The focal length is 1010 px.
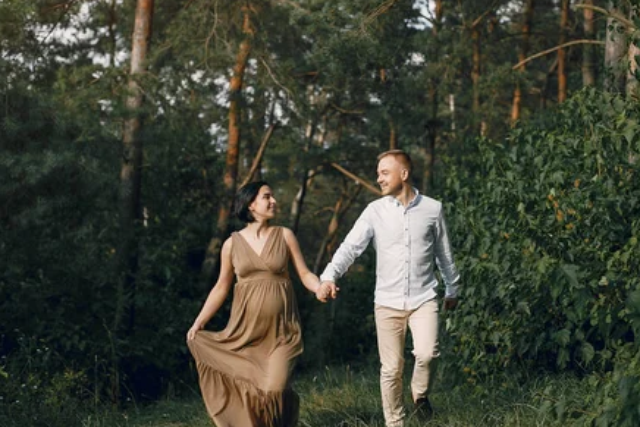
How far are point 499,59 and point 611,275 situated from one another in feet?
76.2

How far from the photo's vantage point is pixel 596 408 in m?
6.29

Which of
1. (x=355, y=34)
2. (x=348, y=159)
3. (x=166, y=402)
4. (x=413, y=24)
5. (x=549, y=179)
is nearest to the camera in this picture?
(x=549, y=179)

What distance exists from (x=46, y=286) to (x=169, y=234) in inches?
180

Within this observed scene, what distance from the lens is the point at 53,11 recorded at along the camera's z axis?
54.2ft

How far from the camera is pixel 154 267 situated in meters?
16.4

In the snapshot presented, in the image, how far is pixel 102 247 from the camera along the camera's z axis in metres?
14.4

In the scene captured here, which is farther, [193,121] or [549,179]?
[193,121]

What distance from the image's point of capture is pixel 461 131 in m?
24.5

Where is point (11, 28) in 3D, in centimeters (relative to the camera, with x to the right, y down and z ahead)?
(-441, -264, 1459)

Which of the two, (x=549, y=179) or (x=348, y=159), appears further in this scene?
(x=348, y=159)

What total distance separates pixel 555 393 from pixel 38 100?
7.33m

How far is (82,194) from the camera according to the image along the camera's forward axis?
42.6 ft

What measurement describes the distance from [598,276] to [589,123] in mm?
1717

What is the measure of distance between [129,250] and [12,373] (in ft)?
13.1

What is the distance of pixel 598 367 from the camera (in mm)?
8795

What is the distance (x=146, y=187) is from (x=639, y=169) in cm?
1194

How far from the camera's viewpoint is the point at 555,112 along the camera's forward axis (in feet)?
38.5

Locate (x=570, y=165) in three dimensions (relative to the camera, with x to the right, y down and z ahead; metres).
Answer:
(2.16, -0.42, 8.66)

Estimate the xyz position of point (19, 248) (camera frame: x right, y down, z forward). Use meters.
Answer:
(-3.58, 0.42, 12.20)

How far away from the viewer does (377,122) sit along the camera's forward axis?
892 inches

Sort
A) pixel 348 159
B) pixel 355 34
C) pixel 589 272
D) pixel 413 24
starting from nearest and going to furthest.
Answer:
pixel 589 272 < pixel 355 34 < pixel 413 24 < pixel 348 159

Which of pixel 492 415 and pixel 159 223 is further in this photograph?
pixel 159 223
